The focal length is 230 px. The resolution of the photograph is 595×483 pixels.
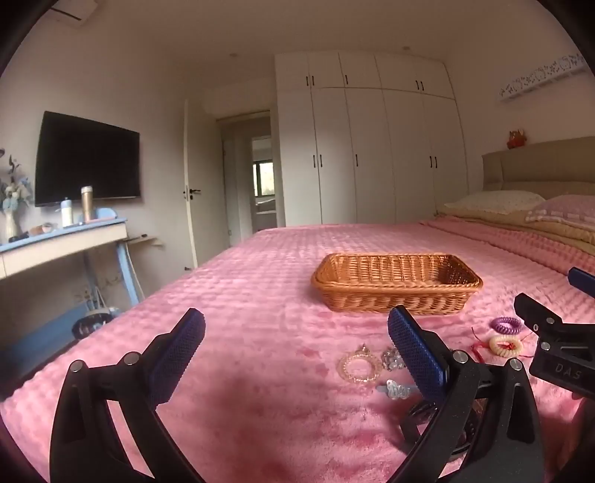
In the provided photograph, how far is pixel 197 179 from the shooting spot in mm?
2288

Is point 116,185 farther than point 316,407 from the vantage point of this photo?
Yes

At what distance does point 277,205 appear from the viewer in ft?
8.721

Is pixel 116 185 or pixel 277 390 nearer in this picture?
pixel 277 390

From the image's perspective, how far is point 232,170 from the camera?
12.736ft

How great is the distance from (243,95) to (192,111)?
0.778 metres

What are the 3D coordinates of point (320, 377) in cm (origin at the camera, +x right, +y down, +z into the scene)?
(2.5, 14.2, 21.7)

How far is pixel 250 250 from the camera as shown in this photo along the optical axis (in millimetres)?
882

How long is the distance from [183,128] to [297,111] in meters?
1.221

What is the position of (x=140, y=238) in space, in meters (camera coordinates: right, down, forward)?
(-1.254, -0.060, 1.520)

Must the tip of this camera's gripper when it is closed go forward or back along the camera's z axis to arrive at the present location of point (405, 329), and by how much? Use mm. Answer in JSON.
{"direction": "back", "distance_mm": 43}

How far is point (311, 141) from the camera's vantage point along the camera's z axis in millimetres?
2091

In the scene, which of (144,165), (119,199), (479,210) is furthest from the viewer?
(144,165)

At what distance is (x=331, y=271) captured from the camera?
1.542 feet

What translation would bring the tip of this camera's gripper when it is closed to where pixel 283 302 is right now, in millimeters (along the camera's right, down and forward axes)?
(-25, 69, 284)

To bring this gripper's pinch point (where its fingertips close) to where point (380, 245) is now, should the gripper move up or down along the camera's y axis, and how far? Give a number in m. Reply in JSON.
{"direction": "up", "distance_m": 0.038}

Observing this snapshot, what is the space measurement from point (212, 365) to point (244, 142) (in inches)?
166.01

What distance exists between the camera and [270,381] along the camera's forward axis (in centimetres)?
21.4

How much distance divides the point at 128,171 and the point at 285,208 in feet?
4.908

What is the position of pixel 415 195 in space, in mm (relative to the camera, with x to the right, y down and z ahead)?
(1218, -513, 2097)

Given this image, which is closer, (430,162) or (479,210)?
(479,210)

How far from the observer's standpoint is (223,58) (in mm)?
1934

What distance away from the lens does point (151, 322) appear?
329 mm

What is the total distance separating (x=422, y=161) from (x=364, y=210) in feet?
2.769

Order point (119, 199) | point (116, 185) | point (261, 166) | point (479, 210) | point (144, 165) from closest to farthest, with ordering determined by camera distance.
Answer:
point (479, 210) → point (116, 185) → point (119, 199) → point (144, 165) → point (261, 166)

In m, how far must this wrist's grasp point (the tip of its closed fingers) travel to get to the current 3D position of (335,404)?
0.128

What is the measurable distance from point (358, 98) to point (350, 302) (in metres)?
2.336
